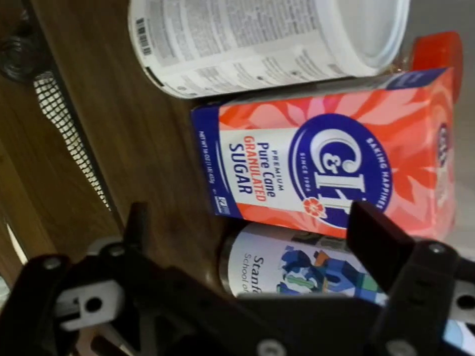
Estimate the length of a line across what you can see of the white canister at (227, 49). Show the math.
True size ≈ 16.1 cm
Edges: (134, 49), (398, 49)
Apparent size = 398 - 134 = 264 px
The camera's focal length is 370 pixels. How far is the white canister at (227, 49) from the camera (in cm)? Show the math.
Depth = focal length · true size / apparent size = 370 · 16.1 / 264 = 22.6 cm
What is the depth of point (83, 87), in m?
0.24
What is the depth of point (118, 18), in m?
0.25
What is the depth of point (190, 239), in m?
0.31
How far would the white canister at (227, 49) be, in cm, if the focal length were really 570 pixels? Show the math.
Depth = focal length · true size / apparent size = 570 · 16.1 / 264 = 34.8 cm
